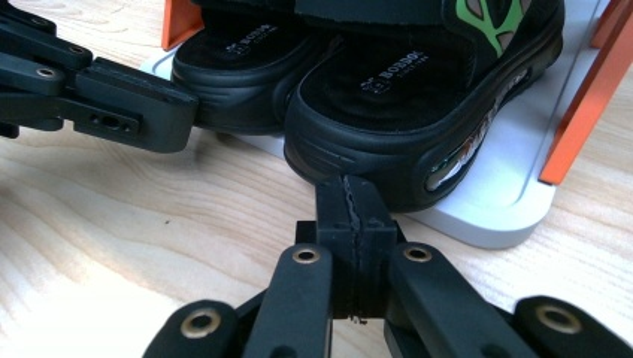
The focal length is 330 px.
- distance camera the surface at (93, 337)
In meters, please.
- 0.116 m.
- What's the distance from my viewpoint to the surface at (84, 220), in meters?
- 0.150 m.
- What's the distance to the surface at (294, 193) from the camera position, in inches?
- 5.8 in.
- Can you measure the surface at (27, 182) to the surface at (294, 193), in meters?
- 0.145 m.
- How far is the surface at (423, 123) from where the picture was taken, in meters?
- 0.104 m.
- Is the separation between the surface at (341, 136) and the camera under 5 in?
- Yes.
